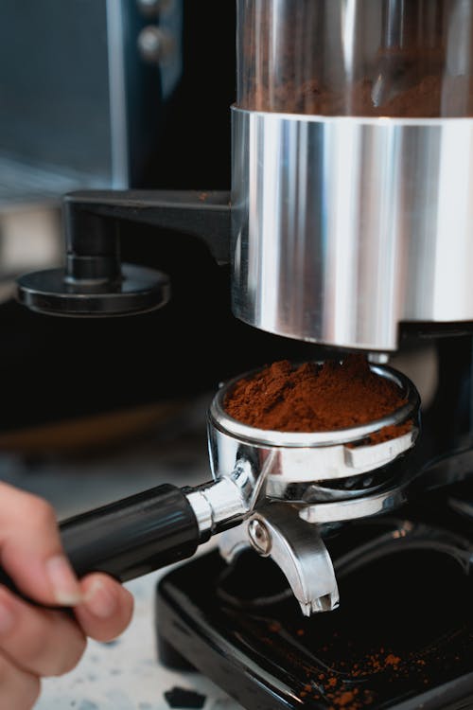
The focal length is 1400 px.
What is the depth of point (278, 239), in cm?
45.7
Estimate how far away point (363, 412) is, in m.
0.479
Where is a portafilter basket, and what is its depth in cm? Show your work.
Position in the image: (314, 450)
Edges: (210, 455), (414, 442)
Size in the image = sqrt((414 - 210)**2 + (455 - 442)**2) = 204 px
True size ~ 6.9 cm
Distance from the camera = focal length * true size / size in the image = 1400 * 6.9 / 204 = 47.4 cm
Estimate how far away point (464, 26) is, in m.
0.449
